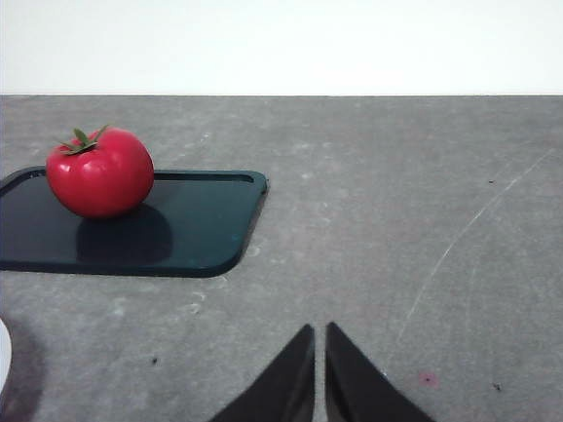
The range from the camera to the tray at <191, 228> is 37.3 cm.
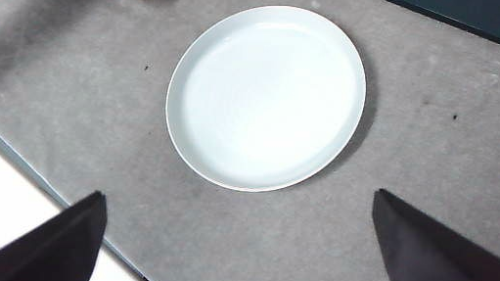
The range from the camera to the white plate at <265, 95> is 41.3 cm.
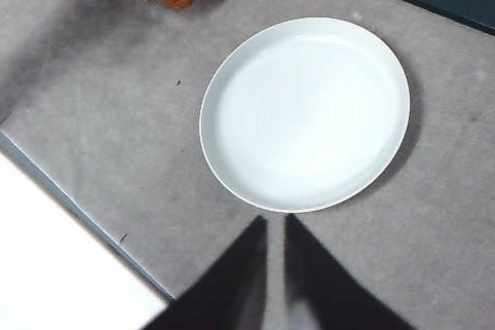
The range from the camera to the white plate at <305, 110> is 41.3 cm.
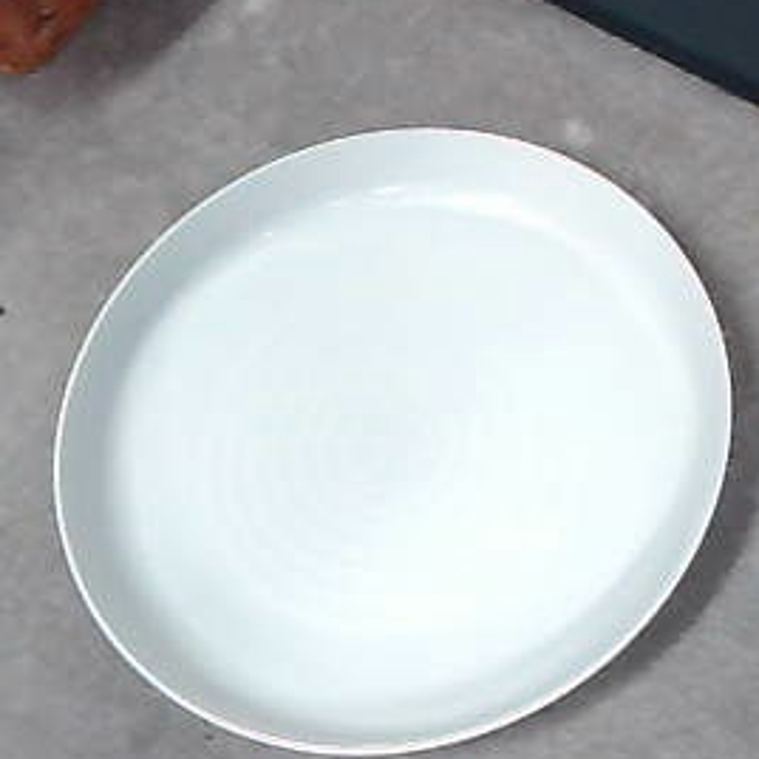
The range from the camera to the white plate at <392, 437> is 35.9 cm.
